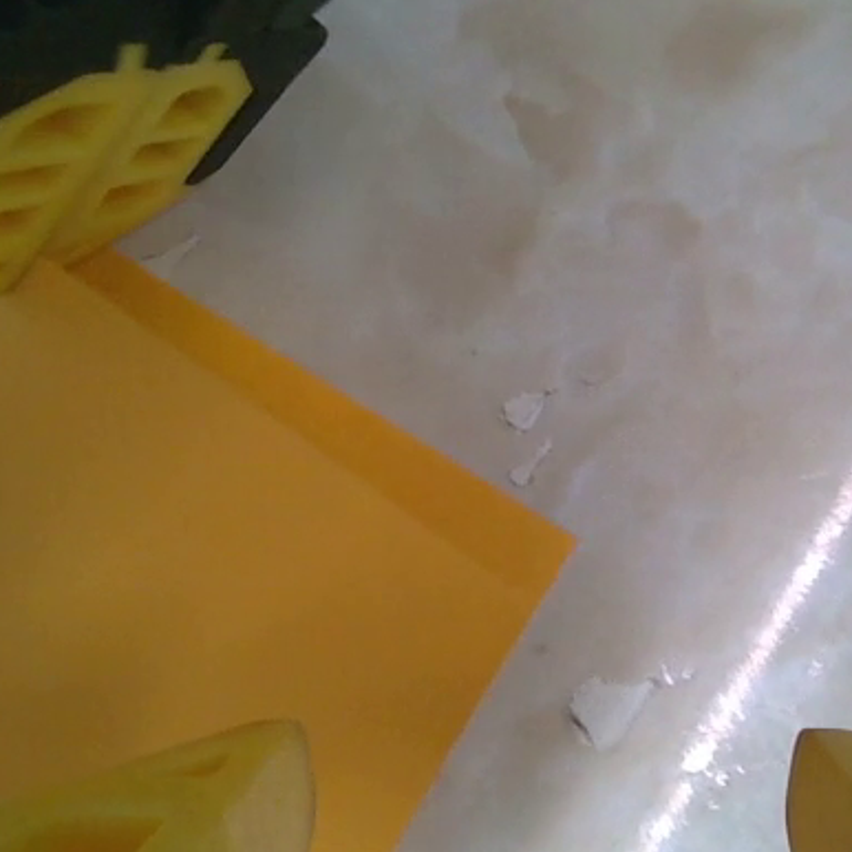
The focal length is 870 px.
what's the forward distance to the sheet located at x=96, y=601 from the fingertips along the gripper's pointing direction
Answer:
42 mm
Which way is the sheet located at x=96, y=601, left or right of the gripper jaws?
Answer:
left
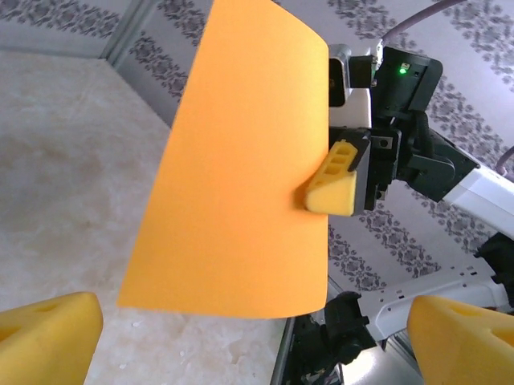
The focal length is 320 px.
what's the forward distance to the sheet located at x=242, y=177 from the fingertips along the gripper's pointing direction
Answer:
99 mm
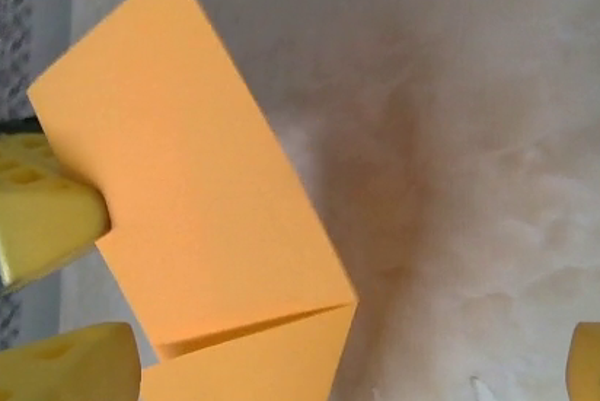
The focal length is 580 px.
what's the forward distance to the sheet located at x=197, y=174 from the fingertips along the gripper's pointing direction
Answer:
73 mm
